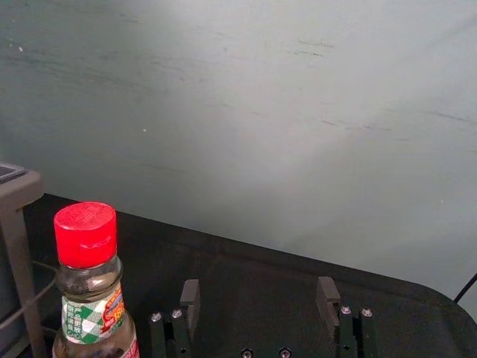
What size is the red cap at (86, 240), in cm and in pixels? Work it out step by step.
Physical size ≈ 3.5 cm
Endpoints: (83, 202), (89, 267)
Size in the image = √((89 - 83)² + (267 - 202)²) = 65 px
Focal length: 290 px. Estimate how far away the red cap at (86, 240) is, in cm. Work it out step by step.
Distance = focal length · physical size / size in the image = 290 · 3.5 / 65 = 15.6 cm
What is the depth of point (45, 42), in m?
0.688
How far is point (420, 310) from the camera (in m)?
0.346
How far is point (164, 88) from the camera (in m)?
0.676
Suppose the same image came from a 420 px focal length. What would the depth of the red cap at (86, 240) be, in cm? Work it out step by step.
Distance = focal length · physical size / size in the image = 420 · 3.5 / 65 = 22.6 cm
